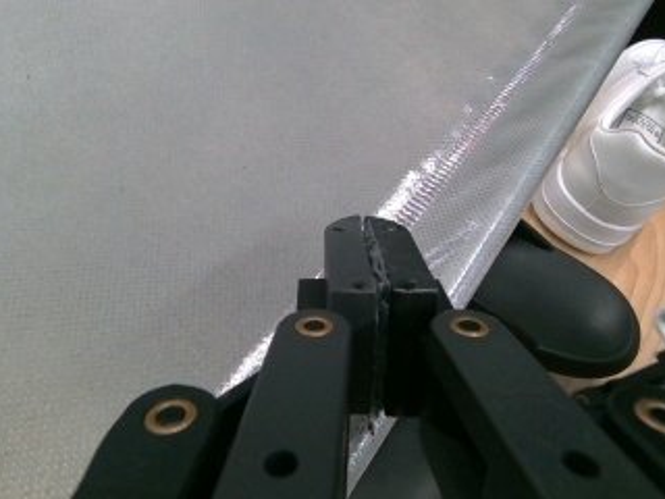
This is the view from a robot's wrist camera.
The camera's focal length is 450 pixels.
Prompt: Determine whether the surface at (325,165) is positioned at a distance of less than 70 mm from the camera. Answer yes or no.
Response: no

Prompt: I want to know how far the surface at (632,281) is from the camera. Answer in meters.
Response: 0.378 m

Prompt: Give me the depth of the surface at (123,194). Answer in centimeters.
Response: 15.4 cm

